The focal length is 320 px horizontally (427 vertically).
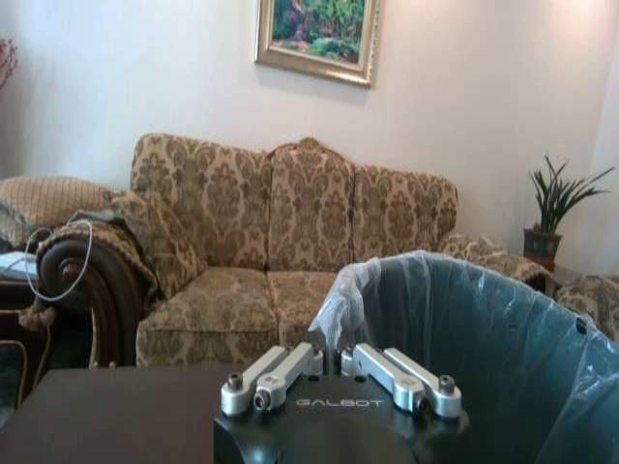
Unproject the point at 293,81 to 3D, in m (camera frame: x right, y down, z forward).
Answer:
(-0.130, -0.782, 2.152)

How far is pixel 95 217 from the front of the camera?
129.2cm

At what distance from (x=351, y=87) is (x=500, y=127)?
1.312m

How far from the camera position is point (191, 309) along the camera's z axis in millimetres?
1272

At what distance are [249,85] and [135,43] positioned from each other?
68.4 cm

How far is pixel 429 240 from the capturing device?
6.953 feet

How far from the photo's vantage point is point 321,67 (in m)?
2.179

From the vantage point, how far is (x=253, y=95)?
2.098 meters

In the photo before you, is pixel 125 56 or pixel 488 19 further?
pixel 488 19

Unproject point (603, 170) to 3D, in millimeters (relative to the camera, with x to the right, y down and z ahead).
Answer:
(2635, -431, 2834)

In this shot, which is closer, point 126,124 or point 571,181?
point 126,124

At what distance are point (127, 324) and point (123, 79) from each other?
4.137 feet

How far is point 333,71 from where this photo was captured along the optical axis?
7.217ft

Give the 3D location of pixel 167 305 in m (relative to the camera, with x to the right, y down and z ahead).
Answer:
(-0.585, 0.218, 1.271)

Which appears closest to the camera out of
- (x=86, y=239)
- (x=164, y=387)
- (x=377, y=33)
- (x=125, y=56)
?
(x=164, y=387)

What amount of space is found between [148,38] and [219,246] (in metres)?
1.058

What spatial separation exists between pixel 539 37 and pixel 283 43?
2107mm

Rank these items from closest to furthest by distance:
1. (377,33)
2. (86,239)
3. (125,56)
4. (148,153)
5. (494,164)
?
(86,239) < (148,153) < (125,56) < (377,33) < (494,164)

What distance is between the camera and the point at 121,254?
3.951 feet

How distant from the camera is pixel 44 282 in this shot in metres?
1.123

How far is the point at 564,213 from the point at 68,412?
315.6cm

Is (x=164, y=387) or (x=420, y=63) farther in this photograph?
(x=420, y=63)

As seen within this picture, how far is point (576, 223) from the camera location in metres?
2.876
